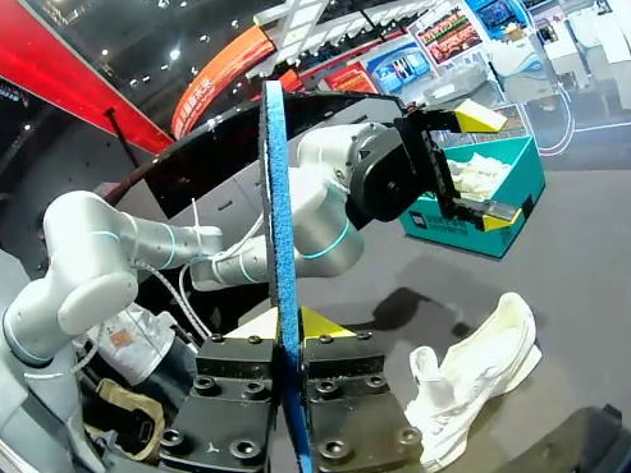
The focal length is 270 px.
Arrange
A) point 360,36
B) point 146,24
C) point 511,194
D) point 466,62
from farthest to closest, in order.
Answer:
point 360,36 → point 466,62 → point 146,24 → point 511,194

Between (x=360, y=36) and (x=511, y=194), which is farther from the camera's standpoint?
(x=360, y=36)

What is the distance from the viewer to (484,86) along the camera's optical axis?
4359 mm

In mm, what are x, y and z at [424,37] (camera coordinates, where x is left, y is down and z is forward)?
(-3099, -5183, 5409)

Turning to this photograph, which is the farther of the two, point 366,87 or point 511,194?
point 366,87

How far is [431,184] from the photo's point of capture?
272mm

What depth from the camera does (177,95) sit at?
520.4 centimetres

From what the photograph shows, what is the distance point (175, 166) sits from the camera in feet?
7.810

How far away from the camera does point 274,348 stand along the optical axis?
0.288 ft

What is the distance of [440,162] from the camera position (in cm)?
26.4

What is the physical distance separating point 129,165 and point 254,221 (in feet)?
14.459

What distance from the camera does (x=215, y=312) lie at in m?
2.618

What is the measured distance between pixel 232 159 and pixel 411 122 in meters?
2.545

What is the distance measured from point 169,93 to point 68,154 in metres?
2.860

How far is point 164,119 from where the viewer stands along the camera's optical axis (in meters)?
5.236

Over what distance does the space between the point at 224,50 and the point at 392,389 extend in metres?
6.623

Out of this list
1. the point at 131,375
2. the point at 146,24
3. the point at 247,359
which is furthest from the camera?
the point at 146,24

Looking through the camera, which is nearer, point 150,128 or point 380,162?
point 380,162

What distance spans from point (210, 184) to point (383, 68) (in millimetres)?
5844

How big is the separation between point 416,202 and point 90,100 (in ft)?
20.283

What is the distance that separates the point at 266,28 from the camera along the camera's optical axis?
504.4 centimetres

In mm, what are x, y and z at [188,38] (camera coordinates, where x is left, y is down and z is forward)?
(2579, -4106, 4096)

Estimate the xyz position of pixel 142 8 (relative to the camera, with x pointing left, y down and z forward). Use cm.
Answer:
(296.4, -398.4, 273.2)
